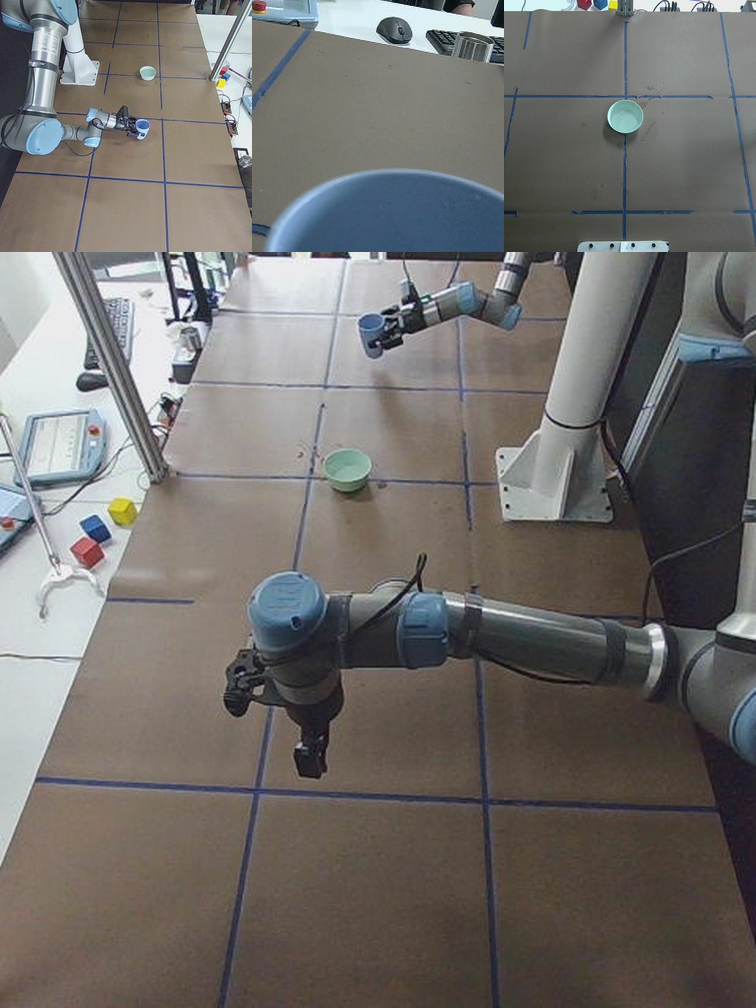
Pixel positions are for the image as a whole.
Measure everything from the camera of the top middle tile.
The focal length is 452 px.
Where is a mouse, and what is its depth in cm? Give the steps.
Position in the image: (395, 29)
Edges: (376, 30), (411, 30)
Apparent span = 411 - 376 = 35 px
Actual span ≈ 7.9 cm
Depth = focal length × actual span / apparent span = 452 × 7.9 / 35 = 102.0 cm
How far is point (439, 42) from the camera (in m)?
0.99
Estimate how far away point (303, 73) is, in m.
0.51
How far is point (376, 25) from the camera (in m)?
1.08
